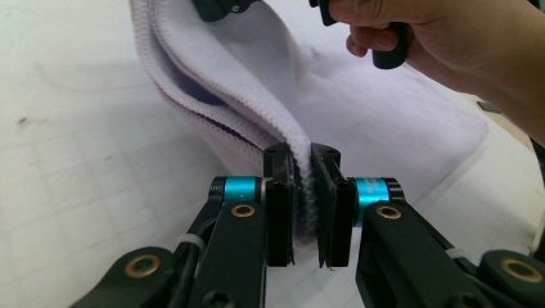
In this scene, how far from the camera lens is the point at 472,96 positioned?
472 millimetres

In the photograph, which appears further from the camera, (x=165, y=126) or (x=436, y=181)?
(x=436, y=181)

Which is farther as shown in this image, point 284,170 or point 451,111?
point 451,111

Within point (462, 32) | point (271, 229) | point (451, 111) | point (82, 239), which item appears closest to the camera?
point (271, 229)

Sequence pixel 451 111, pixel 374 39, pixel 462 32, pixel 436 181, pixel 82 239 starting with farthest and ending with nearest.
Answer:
1. pixel 451 111
2. pixel 436 181
3. pixel 374 39
4. pixel 462 32
5. pixel 82 239

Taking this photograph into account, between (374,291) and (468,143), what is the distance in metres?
0.345

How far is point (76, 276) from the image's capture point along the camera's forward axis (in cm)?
12.2

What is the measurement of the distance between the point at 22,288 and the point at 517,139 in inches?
22.51

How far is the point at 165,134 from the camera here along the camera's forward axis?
186 mm

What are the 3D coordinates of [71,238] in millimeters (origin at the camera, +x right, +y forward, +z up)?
(-94, 130, -40)

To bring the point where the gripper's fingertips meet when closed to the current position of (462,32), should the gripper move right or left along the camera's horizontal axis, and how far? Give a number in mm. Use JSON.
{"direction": "right", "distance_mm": 94}

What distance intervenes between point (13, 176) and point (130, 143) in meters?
0.057

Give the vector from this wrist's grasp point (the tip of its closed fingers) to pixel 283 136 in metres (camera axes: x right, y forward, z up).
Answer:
(-0.006, -0.006, 0.013)

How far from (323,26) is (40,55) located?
13.46 inches

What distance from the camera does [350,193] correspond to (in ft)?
0.247

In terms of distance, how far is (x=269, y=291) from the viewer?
0.475 feet

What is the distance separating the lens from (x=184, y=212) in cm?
15.7

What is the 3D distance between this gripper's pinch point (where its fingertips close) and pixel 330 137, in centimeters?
14.0

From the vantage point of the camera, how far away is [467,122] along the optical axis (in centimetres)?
37.2

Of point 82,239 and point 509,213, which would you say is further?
point 509,213

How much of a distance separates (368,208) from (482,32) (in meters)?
0.143

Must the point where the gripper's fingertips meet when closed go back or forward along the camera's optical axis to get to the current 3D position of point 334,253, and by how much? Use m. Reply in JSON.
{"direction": "back", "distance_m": 0.033}

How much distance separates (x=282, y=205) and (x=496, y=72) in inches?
6.90

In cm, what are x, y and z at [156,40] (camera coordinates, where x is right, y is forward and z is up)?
(-5.2, 12.6, 5.1)

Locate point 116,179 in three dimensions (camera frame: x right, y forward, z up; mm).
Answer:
(-87, 156, -15)

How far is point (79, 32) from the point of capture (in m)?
0.220

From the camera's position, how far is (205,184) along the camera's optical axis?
0.172 m
